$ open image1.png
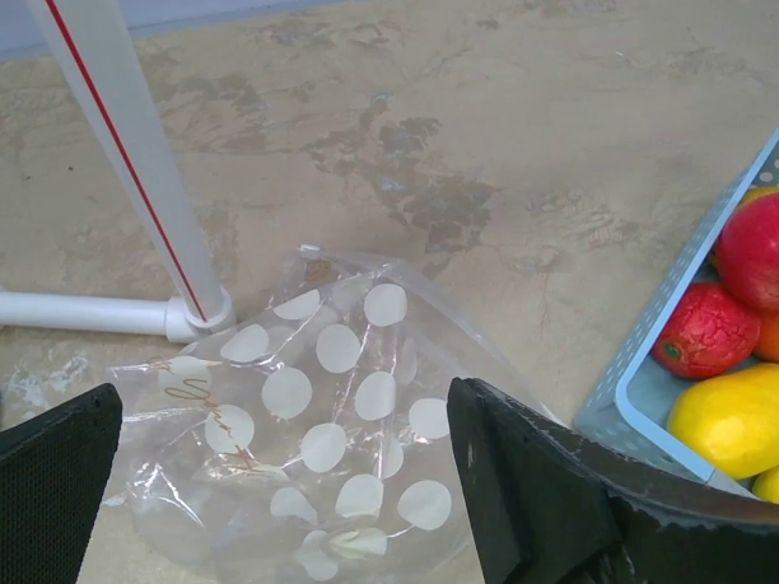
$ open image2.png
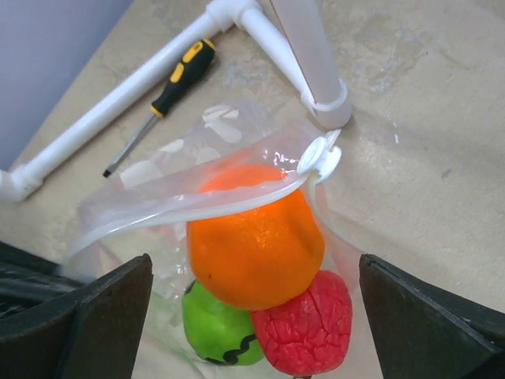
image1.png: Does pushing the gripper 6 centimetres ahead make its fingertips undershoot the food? Yes
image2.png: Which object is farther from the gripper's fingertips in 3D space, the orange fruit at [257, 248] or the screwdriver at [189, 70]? screwdriver
